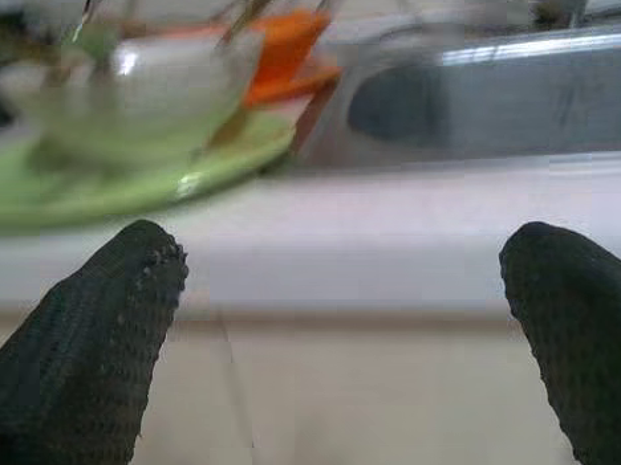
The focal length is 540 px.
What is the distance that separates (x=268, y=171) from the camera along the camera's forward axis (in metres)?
0.302

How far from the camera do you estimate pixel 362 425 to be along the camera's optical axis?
288mm

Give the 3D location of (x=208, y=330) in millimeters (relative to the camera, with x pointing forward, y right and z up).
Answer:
(266, -51, -49)

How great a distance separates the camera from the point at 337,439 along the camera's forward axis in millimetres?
298

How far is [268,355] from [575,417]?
0.201m

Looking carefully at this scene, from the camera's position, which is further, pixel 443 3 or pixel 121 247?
pixel 443 3

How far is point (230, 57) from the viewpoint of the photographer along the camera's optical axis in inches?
11.41

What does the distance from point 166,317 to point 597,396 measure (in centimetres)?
6.9

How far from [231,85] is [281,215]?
0.097 m

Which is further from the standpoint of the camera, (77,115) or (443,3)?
(443,3)

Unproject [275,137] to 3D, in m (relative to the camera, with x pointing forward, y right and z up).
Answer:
(0.319, -0.021, 0.057)

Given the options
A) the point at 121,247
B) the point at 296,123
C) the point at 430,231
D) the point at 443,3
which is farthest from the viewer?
the point at 443,3

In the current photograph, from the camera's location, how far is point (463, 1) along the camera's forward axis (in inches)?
26.67

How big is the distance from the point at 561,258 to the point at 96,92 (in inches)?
9.40

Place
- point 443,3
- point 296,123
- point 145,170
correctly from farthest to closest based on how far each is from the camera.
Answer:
1. point 443,3
2. point 296,123
3. point 145,170

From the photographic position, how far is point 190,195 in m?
0.275

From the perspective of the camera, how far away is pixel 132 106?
0.272m

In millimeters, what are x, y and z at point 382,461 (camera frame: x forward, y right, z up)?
(301, 40, -127)

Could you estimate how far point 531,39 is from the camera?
596 mm

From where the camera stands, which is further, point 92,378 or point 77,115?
point 77,115

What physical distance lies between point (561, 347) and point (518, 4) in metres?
0.677

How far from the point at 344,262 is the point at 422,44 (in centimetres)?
51.6

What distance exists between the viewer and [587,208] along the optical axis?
0.220 metres
